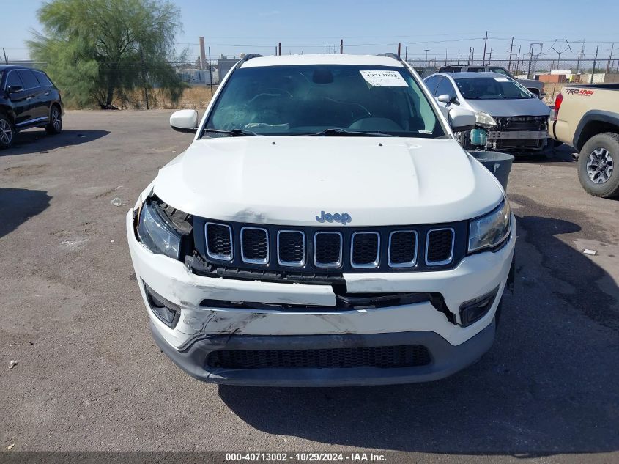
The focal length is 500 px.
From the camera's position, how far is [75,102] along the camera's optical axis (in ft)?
79.3

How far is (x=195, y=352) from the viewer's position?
234 centimetres

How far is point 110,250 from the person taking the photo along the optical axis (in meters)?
5.05

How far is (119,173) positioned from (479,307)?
299 inches

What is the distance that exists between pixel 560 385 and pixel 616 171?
4.80m

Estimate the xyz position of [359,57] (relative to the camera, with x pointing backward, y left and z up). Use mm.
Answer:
(-4473, -448, 1567)

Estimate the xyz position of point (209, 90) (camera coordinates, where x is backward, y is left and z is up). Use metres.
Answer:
(-30.88, 6.18, 8.77)

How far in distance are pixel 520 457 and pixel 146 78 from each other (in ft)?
85.6

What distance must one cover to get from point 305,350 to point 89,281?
109 inches

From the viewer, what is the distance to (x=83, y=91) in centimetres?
2372

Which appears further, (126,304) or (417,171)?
(126,304)

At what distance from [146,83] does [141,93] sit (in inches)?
21.5

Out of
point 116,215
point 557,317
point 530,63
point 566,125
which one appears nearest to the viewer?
point 557,317

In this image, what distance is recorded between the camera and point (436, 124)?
11.8 feet

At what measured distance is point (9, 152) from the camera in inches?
430

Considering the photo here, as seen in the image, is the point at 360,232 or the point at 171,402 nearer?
the point at 360,232

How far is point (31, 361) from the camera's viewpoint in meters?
3.19

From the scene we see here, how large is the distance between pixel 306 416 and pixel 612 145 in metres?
6.00

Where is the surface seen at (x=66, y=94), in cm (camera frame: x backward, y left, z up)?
(-2406, 1176, 666)

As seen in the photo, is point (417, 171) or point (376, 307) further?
point (417, 171)

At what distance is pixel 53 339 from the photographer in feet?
11.3

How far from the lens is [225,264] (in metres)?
2.30

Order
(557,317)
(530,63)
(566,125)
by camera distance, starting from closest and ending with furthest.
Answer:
(557,317), (566,125), (530,63)
